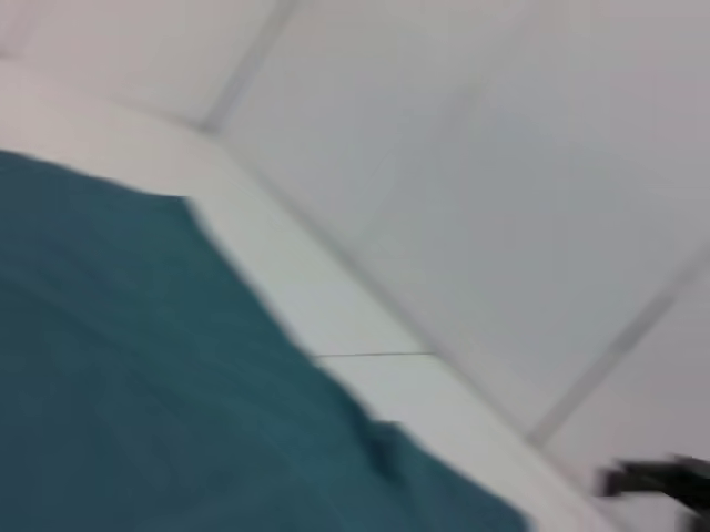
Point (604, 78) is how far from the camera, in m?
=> 0.812 metres
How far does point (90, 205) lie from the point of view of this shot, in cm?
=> 63.7 centimetres
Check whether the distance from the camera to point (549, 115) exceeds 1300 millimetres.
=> no
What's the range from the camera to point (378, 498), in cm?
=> 50.8 centimetres
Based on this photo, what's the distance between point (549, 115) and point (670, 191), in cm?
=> 17.2 centimetres
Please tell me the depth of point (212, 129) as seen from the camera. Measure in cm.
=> 112.9 centimetres
